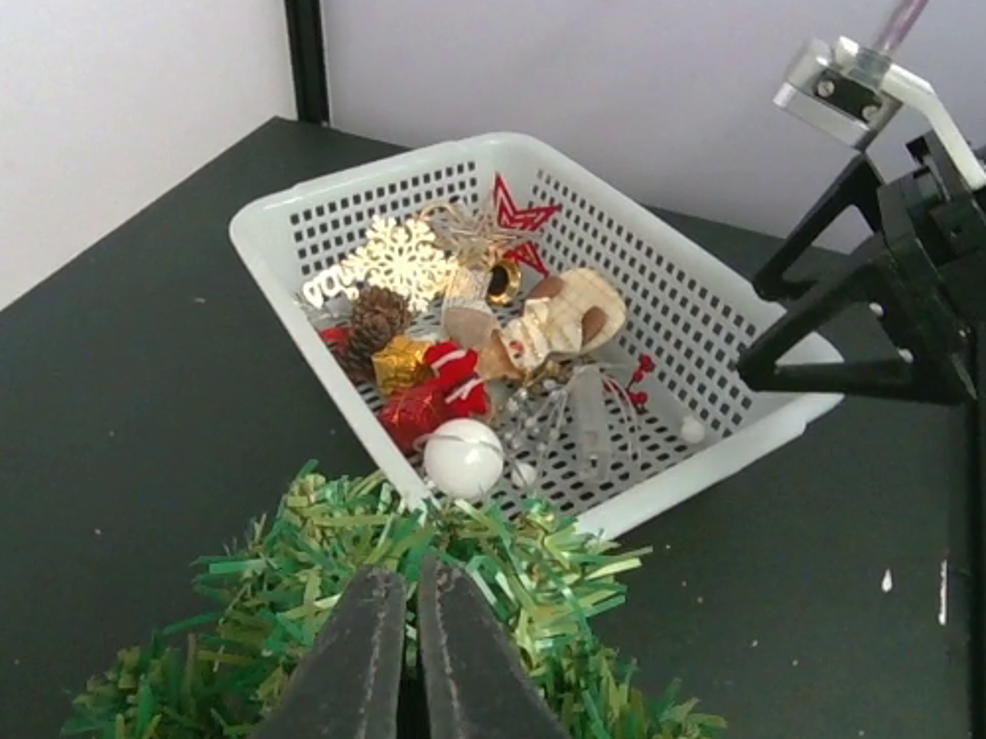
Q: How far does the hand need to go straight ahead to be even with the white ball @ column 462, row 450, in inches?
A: 12.3 in
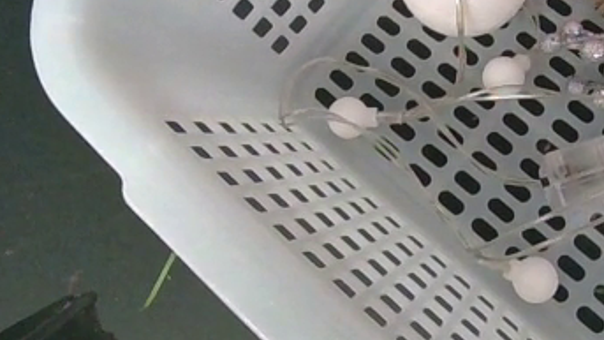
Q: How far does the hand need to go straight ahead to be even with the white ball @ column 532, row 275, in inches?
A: 4.4 in
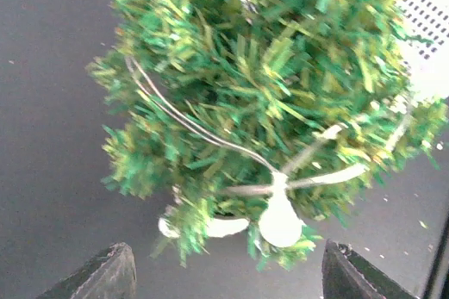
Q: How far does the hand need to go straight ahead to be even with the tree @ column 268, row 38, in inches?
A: 3.0 in
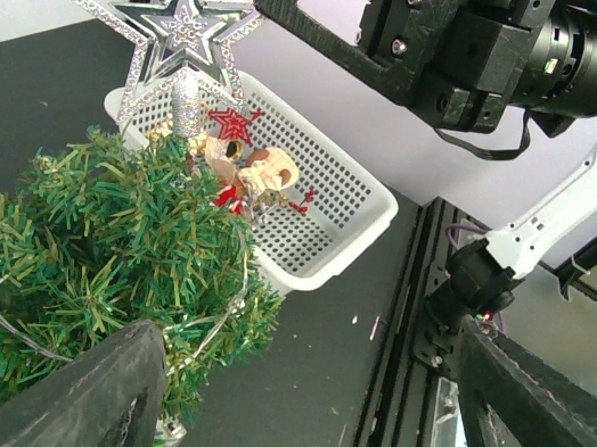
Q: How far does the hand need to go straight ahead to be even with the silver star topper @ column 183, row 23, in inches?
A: 4.6 in
